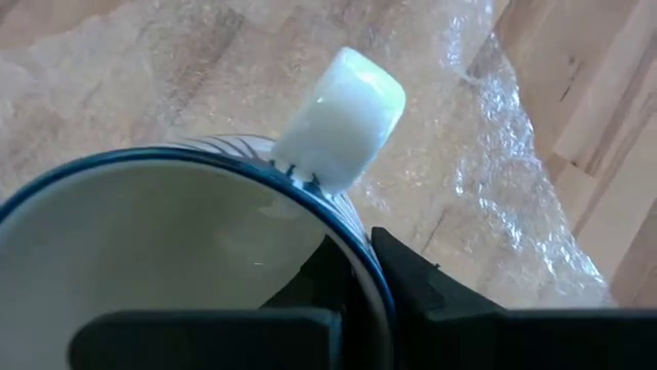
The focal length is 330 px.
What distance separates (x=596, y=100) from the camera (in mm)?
254

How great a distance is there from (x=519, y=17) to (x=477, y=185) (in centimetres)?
13.6

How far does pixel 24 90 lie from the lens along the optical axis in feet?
0.757

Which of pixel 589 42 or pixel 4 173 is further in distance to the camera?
pixel 589 42

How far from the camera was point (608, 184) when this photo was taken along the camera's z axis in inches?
9.86

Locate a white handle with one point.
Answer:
[344, 117]

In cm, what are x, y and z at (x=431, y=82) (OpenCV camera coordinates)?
(7.5, -7.8, 24.8)

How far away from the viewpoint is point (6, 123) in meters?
0.229

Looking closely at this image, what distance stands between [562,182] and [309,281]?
0.255 m

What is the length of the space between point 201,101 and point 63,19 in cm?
11.5

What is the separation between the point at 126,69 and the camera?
9.28 inches

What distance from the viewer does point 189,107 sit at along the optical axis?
0.236m

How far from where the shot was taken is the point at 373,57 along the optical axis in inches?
9.70

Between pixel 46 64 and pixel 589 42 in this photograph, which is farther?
pixel 589 42

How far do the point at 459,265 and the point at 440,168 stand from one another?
0.237ft

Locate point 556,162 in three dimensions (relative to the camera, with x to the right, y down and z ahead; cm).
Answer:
(17.1, -1.9, 24.9)

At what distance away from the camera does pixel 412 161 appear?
0.243m
